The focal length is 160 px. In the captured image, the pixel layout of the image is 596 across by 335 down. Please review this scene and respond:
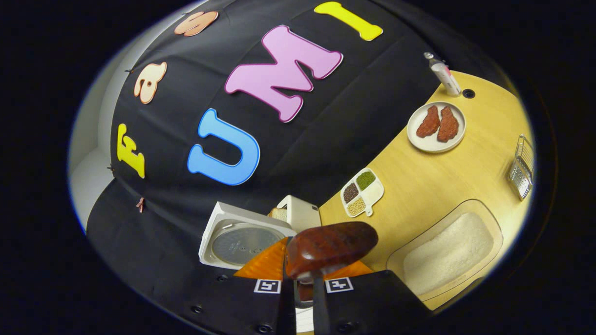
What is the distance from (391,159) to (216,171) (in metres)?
0.692

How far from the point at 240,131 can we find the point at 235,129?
0.074ft

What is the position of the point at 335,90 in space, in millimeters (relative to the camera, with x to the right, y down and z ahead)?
(131, -312, 484)

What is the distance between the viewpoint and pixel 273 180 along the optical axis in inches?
26.32

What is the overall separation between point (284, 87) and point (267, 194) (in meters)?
0.511

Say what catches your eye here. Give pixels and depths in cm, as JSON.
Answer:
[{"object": "lid", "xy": [241, 242], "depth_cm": 30.9}]

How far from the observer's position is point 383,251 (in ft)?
1.035

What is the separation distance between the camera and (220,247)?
293 millimetres

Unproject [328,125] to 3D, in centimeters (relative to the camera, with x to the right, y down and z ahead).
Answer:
(11.1, -17.8, 55.5)

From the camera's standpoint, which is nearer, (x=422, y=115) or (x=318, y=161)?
(x=422, y=115)

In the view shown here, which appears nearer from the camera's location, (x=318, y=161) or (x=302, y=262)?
(x=302, y=262)

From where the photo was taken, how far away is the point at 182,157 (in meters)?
0.569

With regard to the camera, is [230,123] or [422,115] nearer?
[422,115]

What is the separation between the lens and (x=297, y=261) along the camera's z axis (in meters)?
0.063

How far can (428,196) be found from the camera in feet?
0.942

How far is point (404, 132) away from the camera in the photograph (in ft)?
1.518

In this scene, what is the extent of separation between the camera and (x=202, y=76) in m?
0.415
